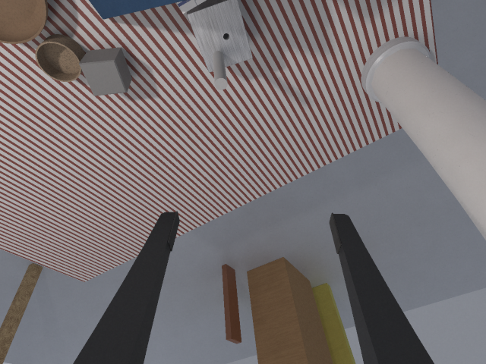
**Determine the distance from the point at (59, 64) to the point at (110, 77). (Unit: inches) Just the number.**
3.1

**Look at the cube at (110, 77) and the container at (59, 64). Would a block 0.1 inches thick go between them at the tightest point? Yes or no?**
yes

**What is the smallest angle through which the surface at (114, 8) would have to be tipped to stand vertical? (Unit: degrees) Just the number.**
39

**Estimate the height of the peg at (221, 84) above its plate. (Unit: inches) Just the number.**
2.7

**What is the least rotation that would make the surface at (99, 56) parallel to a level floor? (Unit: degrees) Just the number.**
90

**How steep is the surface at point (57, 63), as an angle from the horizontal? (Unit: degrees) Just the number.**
1

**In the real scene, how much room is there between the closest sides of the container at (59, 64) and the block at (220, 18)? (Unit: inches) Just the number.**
5.7

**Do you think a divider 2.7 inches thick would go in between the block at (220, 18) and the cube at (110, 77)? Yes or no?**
yes

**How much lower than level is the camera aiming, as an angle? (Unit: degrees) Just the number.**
45

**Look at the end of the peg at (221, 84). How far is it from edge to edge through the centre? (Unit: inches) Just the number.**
0.5

